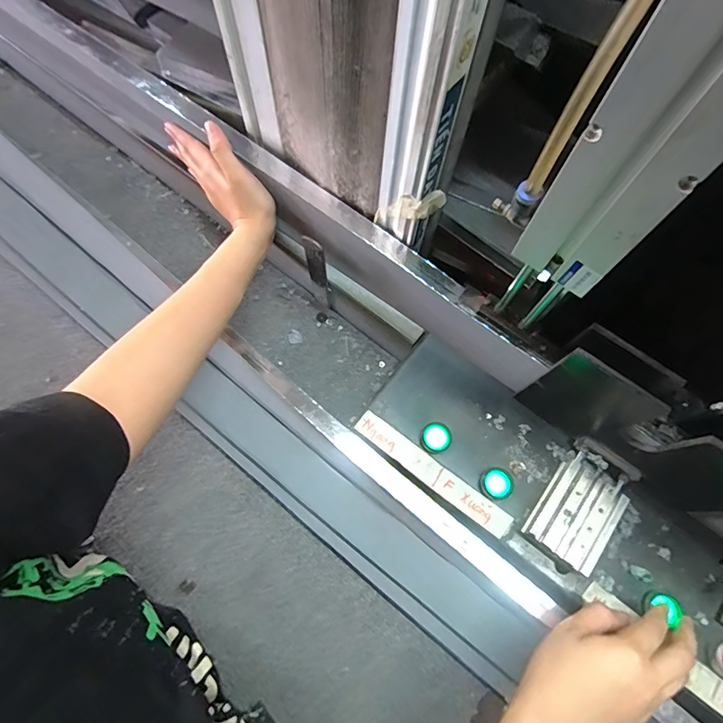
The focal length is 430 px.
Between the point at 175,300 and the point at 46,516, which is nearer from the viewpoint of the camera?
the point at 46,516

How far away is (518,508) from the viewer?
40.2 cm

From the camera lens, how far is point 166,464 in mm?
494

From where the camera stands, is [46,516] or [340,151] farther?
[340,151]

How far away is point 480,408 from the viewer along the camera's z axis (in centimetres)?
43.5

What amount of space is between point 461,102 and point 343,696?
20.69 inches

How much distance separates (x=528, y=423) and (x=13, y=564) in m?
0.41

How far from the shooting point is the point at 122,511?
0.47 metres

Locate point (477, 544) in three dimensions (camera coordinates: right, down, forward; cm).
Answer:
(10.6, 16.8, 39.8)

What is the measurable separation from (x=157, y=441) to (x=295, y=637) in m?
0.26

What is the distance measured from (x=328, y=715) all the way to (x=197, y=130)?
602 millimetres

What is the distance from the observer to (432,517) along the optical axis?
40.4 cm

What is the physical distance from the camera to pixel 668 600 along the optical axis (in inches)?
14.62

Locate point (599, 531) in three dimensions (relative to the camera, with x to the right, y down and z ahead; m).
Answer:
(0.205, 0.147, 0.375)

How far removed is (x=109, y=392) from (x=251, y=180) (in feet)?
0.79

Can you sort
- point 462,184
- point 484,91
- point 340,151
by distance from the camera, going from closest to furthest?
point 484,91 < point 340,151 < point 462,184

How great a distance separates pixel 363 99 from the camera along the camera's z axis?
306mm

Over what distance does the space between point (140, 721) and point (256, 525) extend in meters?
0.25

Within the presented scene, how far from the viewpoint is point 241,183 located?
0.43 meters

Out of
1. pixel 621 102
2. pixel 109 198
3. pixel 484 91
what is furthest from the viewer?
pixel 109 198

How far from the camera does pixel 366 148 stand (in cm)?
34.7

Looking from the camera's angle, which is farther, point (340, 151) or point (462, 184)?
point (462, 184)

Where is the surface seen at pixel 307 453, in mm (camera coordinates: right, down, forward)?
(-57, 96, 455)
